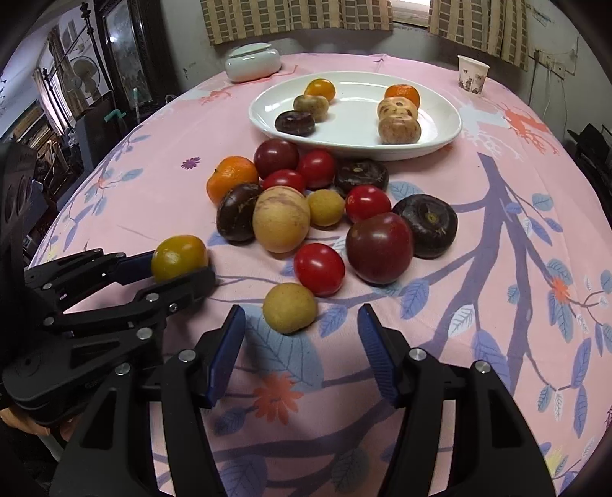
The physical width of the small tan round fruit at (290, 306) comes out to 28 millimeters.
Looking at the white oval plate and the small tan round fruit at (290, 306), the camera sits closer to the small tan round fruit.
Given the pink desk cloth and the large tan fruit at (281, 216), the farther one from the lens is the large tan fruit.
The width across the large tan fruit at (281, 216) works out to 34 millimeters.
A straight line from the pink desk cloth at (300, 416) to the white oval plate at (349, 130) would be 261 millimeters long.
